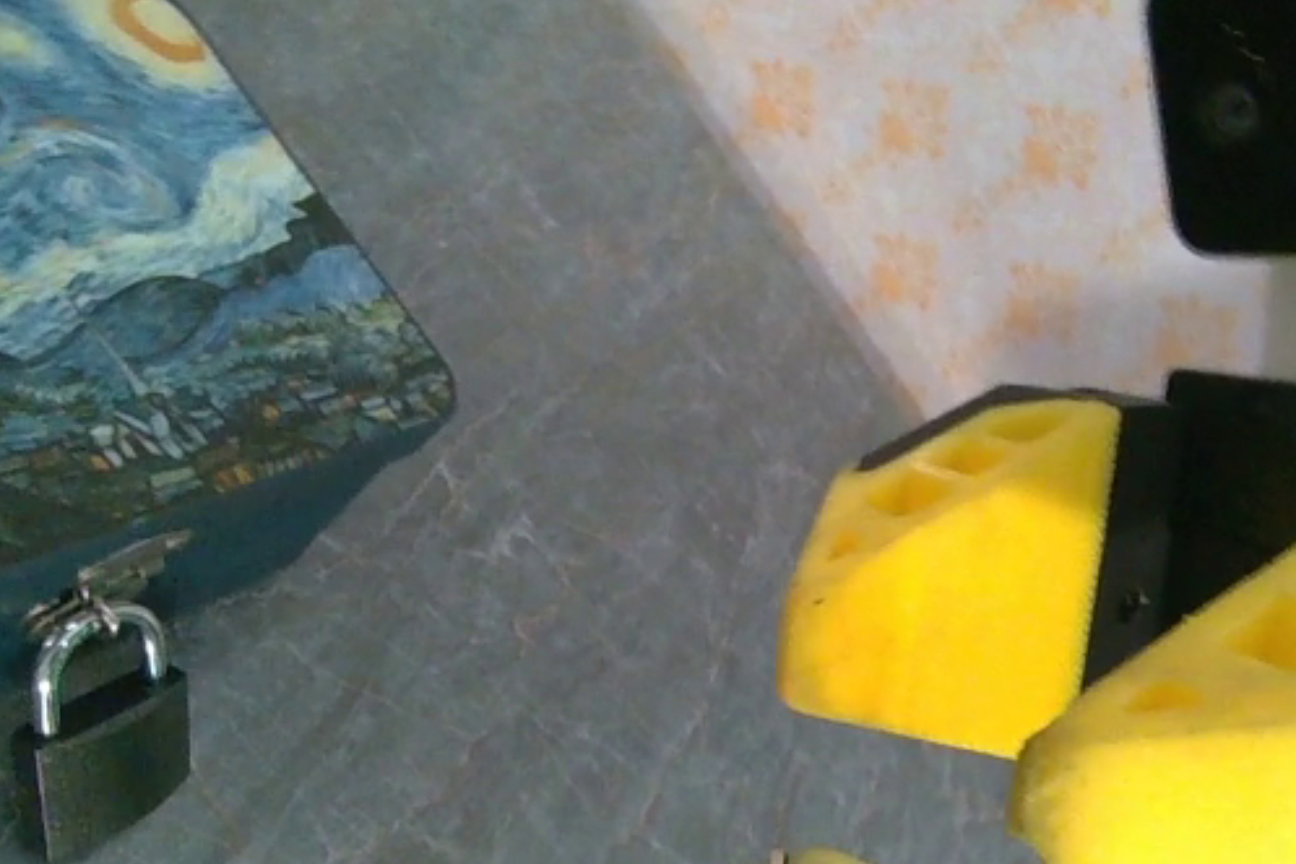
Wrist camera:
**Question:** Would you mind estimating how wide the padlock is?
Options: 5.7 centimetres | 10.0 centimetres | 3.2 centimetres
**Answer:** 3.2 centimetres

